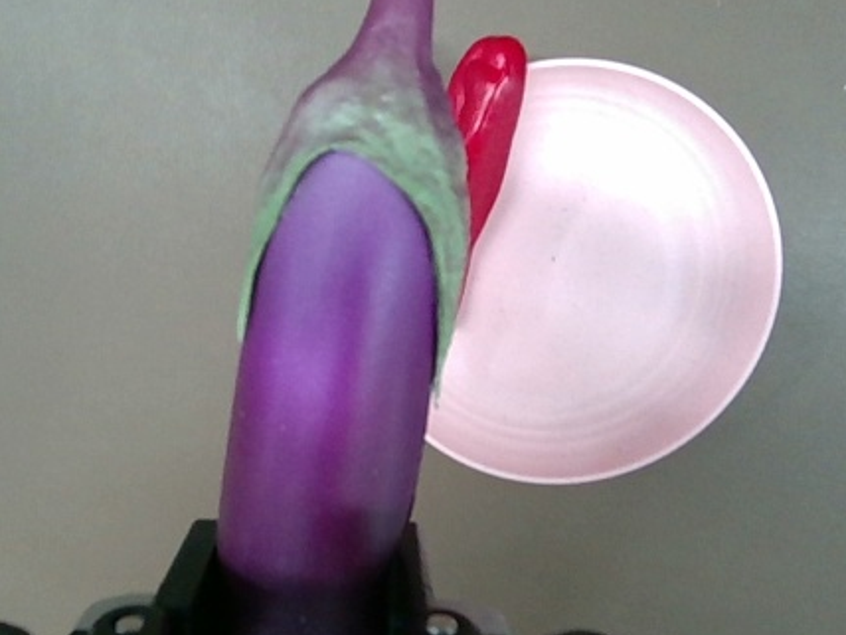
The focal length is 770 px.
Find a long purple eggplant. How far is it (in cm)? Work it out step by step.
Pixel: (360, 236)
Endpoints: (244, 333), (437, 366)
Size in the image = √((437 - 244)² + (366 - 333)²) = 196 px
Actual size ≈ 3.0 cm
Depth = focal length × actual size / size in the image = 770 × 3.0 / 196 = 11.8 cm
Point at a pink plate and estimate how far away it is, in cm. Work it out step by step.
Pixel: (625, 285)
Endpoints: (564, 481), (682, 89)
Size in the image = √((682 - 564)² + (481 - 89)²) = 409 px
Actual size ≈ 18.8 cm
Depth = focal length × actual size / size in the image = 770 × 18.8 / 409 = 35.4 cm
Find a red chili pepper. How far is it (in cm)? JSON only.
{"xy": [489, 80], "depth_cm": 31.0}
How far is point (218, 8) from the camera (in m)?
0.361
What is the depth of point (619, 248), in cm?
36.6
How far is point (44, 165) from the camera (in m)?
0.378
